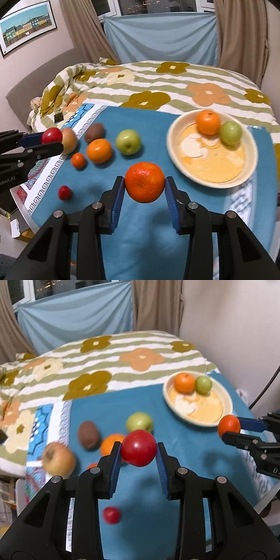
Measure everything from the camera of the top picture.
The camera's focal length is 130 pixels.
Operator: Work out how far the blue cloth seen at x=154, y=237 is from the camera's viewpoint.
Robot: Around 17.4 cm.
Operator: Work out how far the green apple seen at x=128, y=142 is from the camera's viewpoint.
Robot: Around 26.2 cm.
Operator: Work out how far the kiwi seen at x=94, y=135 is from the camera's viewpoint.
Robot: Around 31.4 cm.
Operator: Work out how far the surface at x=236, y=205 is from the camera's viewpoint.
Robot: Around 17.2 cm.
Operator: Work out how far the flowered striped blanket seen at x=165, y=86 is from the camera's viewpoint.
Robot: Around 80.7 cm.
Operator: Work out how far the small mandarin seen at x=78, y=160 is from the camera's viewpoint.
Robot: Around 27.6 cm.
